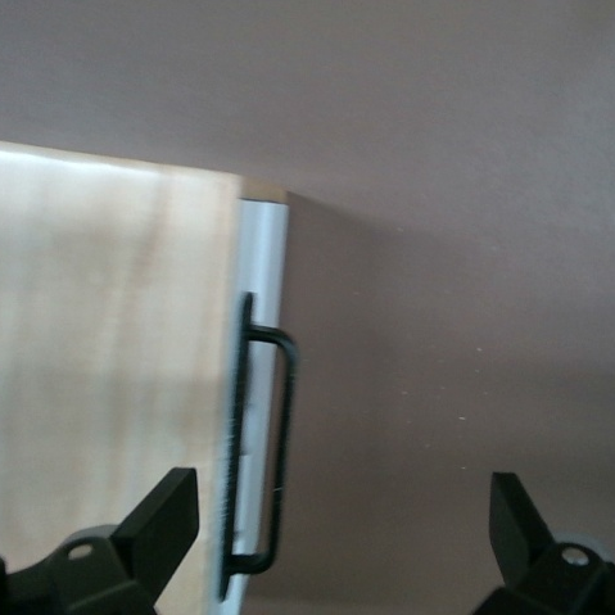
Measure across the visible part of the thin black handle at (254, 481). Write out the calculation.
Actual span ≈ 15.4 cm
Opposite edges: (245, 573), (270, 327)
Apparent span = √((270 − 245)² + (573 − 327)²) = 247 px
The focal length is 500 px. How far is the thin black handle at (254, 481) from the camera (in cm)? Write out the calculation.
Distance from the camera = focal length × actual span / apparent span = 500 × 15.4 / 247 = 31.2 cm
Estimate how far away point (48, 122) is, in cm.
40.9
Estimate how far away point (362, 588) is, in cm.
51.4
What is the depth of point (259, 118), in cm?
42.1
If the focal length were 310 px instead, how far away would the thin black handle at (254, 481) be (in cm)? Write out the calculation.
Distance from the camera = focal length × actual span / apparent span = 310 × 15.4 / 247 = 19.3 cm
